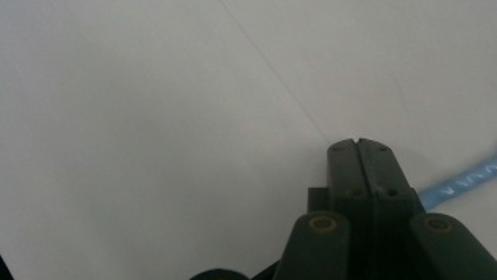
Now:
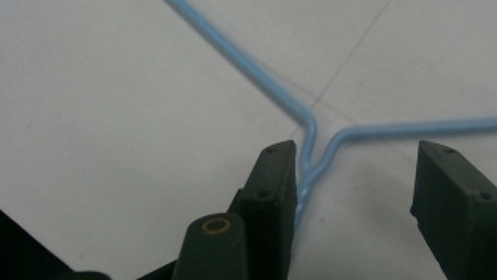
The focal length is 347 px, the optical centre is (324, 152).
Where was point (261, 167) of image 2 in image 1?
on the gripper
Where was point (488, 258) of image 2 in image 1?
on the gripper
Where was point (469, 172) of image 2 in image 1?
on the gripper
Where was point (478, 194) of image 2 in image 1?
on the gripper
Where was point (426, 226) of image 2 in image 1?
on the gripper
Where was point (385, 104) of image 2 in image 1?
out of view
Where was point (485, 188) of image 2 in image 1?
on the gripper
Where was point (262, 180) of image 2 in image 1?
on the gripper
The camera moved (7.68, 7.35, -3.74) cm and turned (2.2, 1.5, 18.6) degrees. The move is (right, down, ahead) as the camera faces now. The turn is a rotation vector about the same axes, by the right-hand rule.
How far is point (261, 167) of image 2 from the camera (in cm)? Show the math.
Same point in image 1: it moves with the camera, so can't triangulate
Depth by eye ≈ 8.4 cm
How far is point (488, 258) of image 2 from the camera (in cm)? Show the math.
Same point in image 1: it moves with the camera, so can't triangulate
Depth by eye ≈ 7.2 cm
